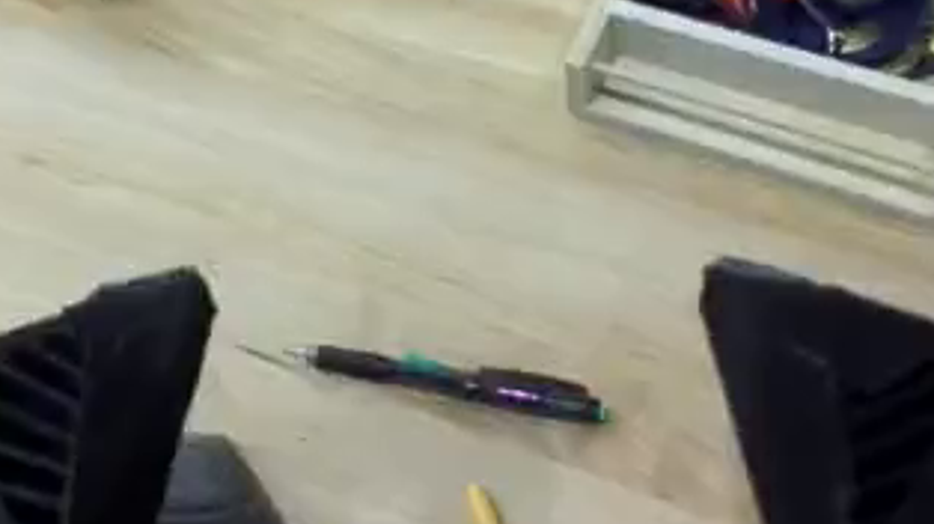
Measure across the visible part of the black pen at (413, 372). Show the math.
Physical span ≈ 14.5 cm
Edges: (289, 350), (605, 408)
Span in the image = √((605 - 289)² + (408 - 350)²) = 321 px
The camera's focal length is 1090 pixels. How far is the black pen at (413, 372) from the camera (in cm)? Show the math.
Depth = focal length × physical span / span in the image = 1090 × 14.5 / 321 = 49.2 cm
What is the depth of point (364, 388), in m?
0.484
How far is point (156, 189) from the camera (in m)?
0.550
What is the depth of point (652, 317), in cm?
48.2
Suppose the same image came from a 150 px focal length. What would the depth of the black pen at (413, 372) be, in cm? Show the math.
Depth = focal length × physical span / span in the image = 150 × 14.5 / 321 = 6.8 cm
